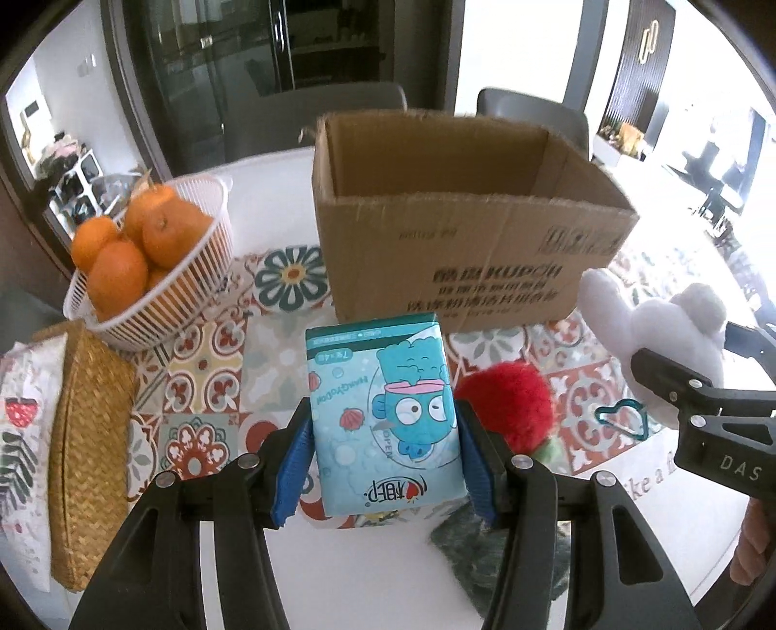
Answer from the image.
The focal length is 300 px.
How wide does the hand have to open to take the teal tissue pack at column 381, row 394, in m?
approx. 0.050 m
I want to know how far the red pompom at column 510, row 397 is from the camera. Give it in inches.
approx. 6.7 in
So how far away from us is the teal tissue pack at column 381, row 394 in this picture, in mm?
approx. 102 mm
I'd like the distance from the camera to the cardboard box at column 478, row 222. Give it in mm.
approx. 151 mm
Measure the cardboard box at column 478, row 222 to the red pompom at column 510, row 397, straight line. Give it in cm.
approx. 10.6 cm
